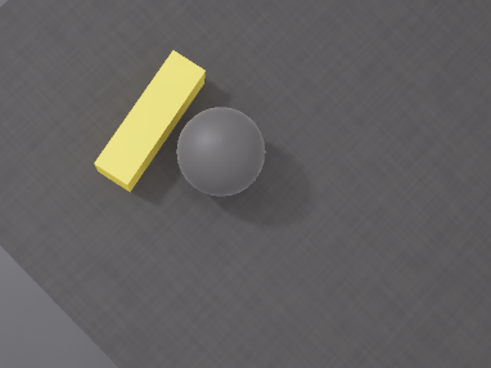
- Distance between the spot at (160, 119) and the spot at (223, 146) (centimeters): 5
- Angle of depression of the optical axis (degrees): 76
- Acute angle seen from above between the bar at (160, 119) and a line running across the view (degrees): 58
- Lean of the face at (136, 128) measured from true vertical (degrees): 90
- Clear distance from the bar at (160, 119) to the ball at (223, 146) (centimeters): 1
